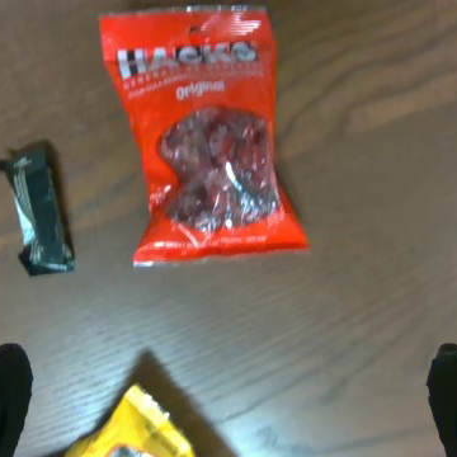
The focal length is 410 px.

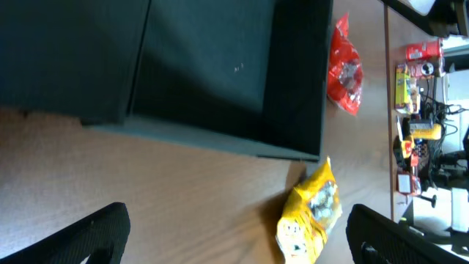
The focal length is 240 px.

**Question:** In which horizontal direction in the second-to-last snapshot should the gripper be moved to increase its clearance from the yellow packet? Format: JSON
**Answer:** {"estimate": "right"}

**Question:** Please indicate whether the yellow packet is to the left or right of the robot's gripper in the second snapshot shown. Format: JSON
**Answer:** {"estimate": "right"}

